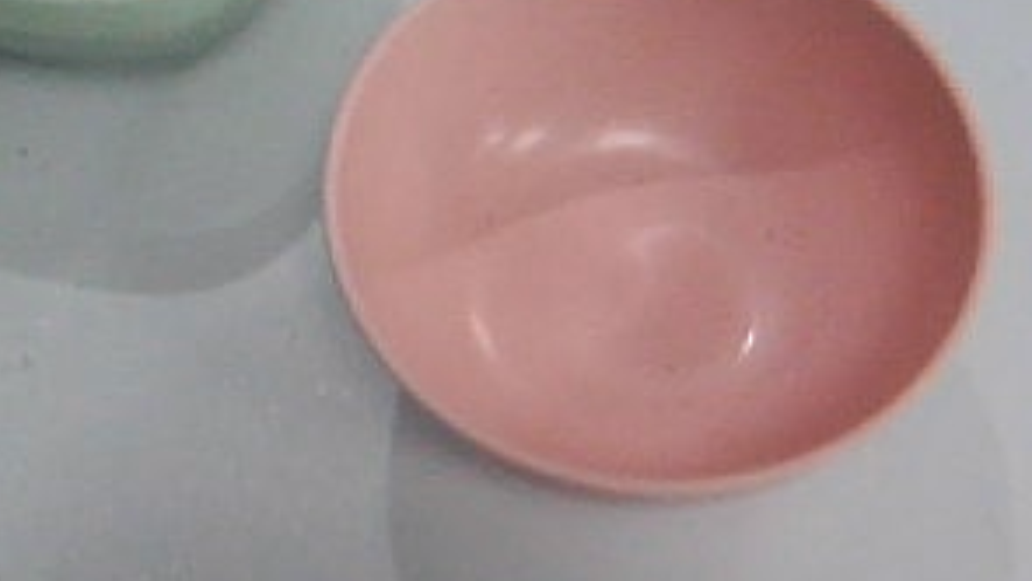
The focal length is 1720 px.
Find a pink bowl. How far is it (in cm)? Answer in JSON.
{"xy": [659, 197], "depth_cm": 40.0}
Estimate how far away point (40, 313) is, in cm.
40.3
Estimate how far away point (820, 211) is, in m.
0.390
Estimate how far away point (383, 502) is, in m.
0.384
